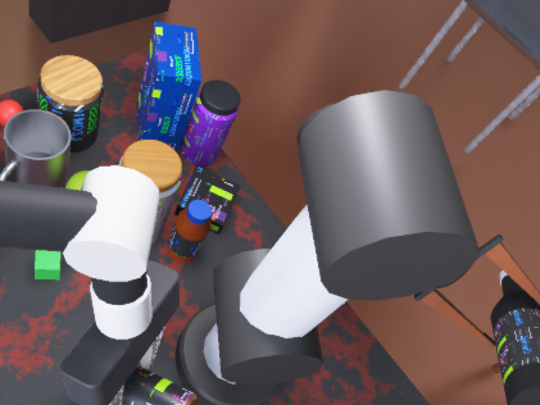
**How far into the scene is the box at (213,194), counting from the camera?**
84 cm

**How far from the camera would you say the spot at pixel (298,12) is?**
252 cm

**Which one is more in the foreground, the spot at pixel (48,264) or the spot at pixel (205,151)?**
The spot at pixel (48,264)

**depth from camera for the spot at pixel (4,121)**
78 cm

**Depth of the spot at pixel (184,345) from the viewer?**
68 cm

